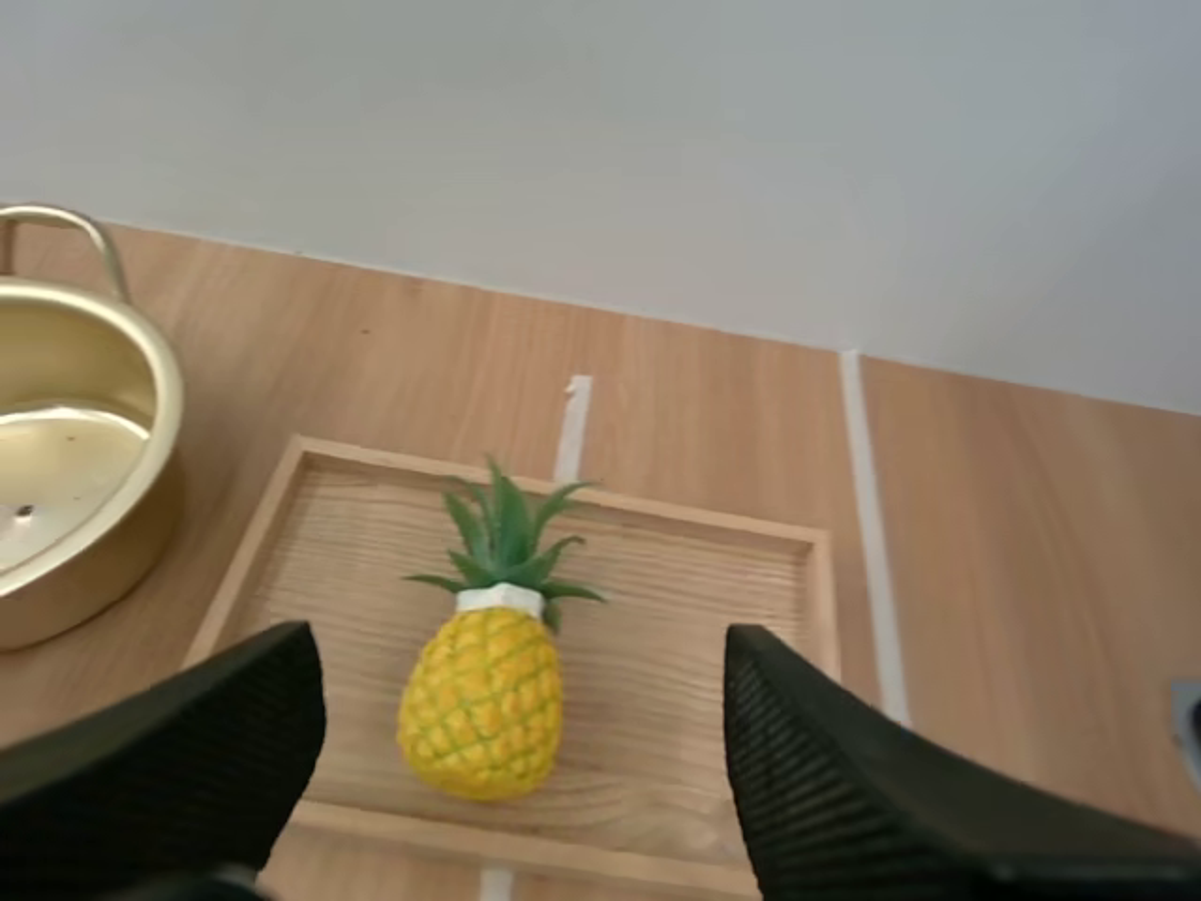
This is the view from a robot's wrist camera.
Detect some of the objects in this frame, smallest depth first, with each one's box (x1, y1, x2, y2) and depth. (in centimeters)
yellow toy pineapple: [398, 460, 602, 802]; 23.6 cm
wooden tray: [186, 437, 839, 897]; 28.2 cm
gold metal pot: [0, 205, 184, 649]; 34.2 cm

